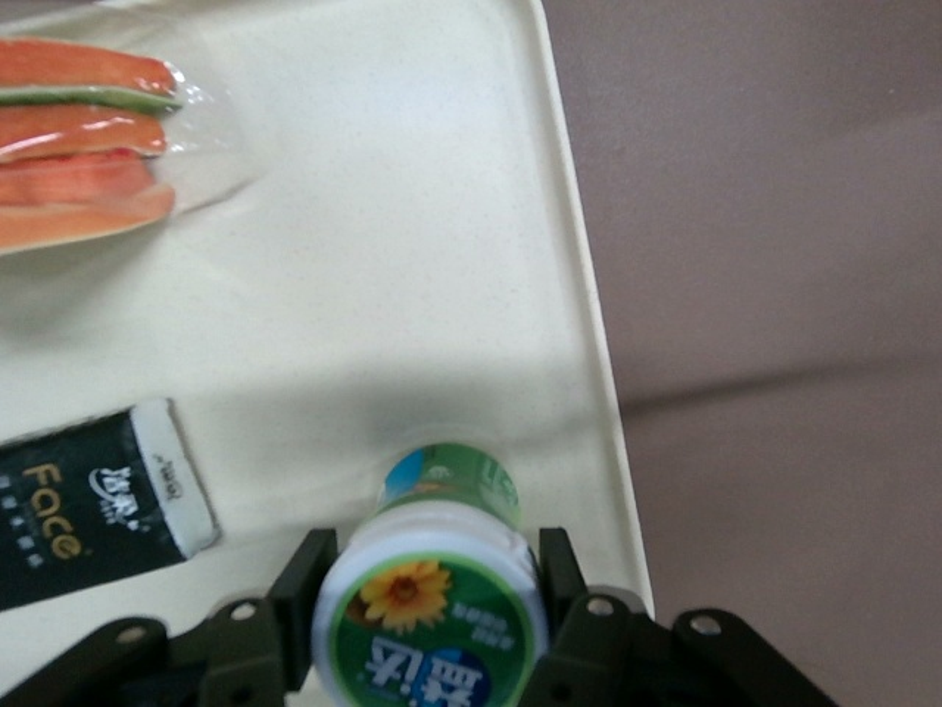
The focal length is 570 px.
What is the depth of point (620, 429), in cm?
20.2
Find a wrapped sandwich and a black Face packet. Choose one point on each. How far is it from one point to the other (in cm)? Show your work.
Wrapped sandwich: pixel (89, 140), depth ~ 16.1 cm
Black Face packet: pixel (89, 508), depth ~ 18.0 cm
Offset across the image ~ 11.2 cm
Depth offset = 18.0 - 16.1 = 1.9 cm
Total distance = sqrt(offset across the image**2 + depth offset**2) = sqrt(11.2**2 + 1.9**2) = 11.4 cm
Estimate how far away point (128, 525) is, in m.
0.182
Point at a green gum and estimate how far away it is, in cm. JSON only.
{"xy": [431, 591], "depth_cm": 12.3}
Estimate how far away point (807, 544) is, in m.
0.210
